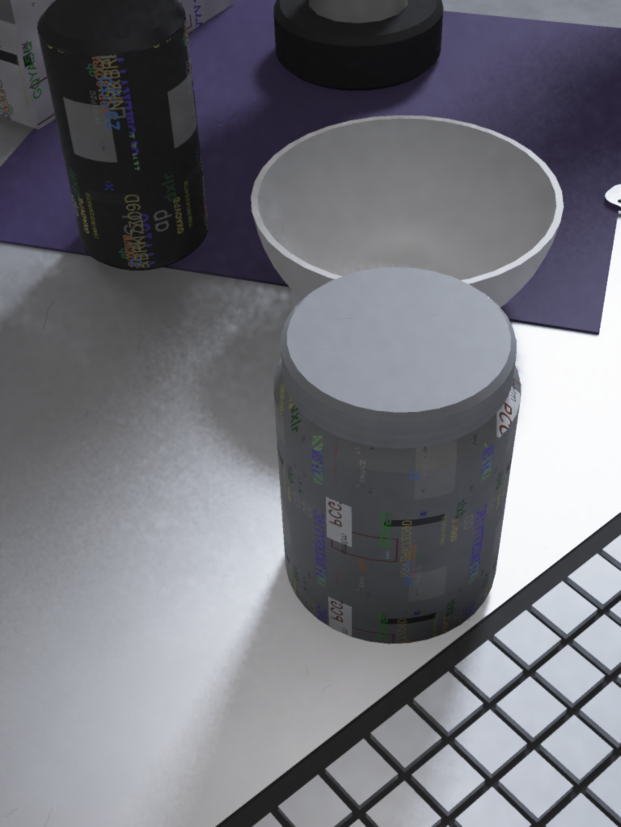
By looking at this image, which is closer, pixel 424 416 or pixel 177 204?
pixel 424 416

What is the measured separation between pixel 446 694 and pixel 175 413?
0.185 metres

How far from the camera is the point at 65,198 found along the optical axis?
61.4 cm

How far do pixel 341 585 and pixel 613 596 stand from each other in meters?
0.097

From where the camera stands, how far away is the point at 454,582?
0.381m

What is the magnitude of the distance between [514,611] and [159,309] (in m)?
0.240

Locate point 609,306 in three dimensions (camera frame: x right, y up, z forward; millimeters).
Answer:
(143, 51, 538)

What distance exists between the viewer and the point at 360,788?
1.139 ft

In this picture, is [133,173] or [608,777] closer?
[608,777]

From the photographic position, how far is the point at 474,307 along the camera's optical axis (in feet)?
1.177

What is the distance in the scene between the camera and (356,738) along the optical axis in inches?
14.29

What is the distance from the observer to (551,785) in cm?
34.6

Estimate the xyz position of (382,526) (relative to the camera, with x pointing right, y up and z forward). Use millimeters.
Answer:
(23, -35, 354)

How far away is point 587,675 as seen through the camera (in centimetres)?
37.4

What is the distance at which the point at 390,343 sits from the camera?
347 mm

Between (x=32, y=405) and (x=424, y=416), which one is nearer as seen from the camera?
(x=424, y=416)

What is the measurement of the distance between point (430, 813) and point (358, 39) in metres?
0.472
